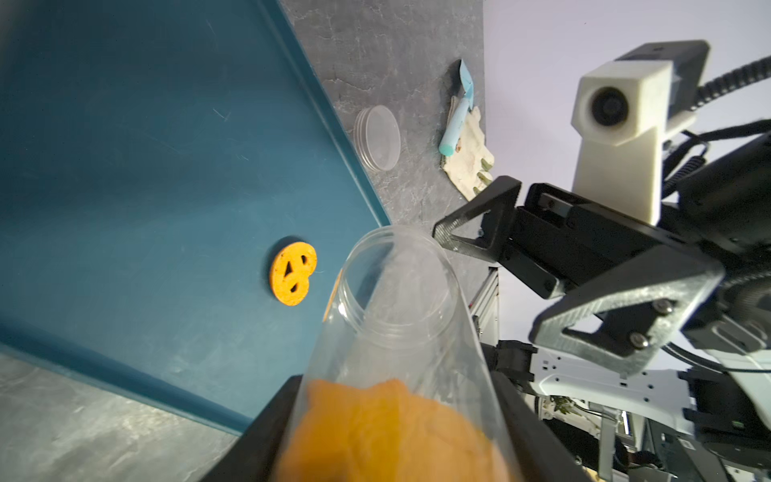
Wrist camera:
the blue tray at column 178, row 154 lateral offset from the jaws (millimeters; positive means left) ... 119
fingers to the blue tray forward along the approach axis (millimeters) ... 94
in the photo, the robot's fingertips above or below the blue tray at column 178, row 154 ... below
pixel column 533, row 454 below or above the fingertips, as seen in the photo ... below
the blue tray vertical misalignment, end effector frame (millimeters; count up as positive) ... 58
